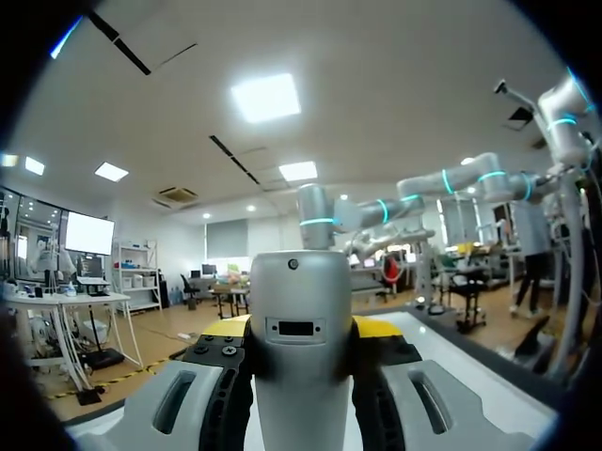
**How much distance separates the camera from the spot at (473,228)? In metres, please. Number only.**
3.57

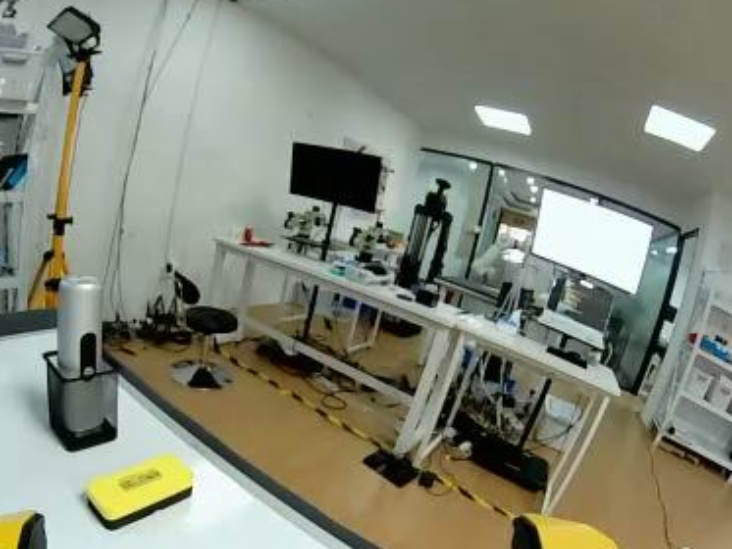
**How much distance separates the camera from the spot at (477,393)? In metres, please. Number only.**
2.78

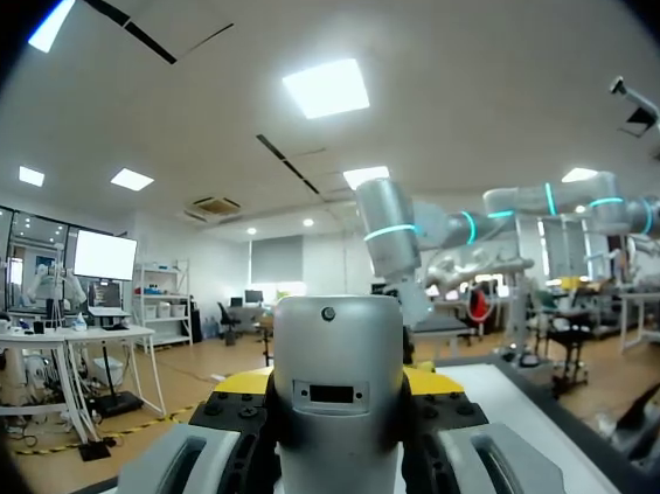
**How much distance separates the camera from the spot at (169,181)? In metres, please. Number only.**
2.99

